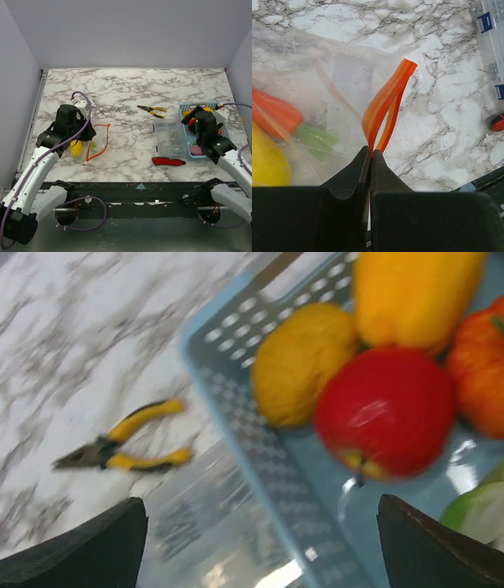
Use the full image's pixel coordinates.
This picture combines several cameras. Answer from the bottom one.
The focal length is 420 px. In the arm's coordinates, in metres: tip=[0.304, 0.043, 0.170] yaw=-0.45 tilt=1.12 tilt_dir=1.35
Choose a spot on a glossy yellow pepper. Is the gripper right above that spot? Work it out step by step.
Glossy yellow pepper: pixel (420, 267)
Where the gripper would land: (365, 520)
Offset right in the image: about 0.055 m
Offset up in the image: about 0.133 m
Image right, in the arm's axes = (cos(yaw), sin(yaw)) = (cos(-0.45), sin(-0.45)) = (0.900, -0.435)
Image up, in the arm's axes = (-sin(yaw), cos(yaw)) = (0.435, 0.900)
Move = offset right * image right + offset up * image up = 0.055 * (0.900, -0.435) + 0.133 * (0.435, 0.900) = (0.107, 0.096) m
New position = tip + move = (0.304, 0.043) + (0.107, 0.096) = (0.411, 0.139) m
Length of the move = sqrt(0.107^2 + 0.096^2) = 0.144 m
Lined up (within 0.02 m)? 0.144 >= 0.02, so no
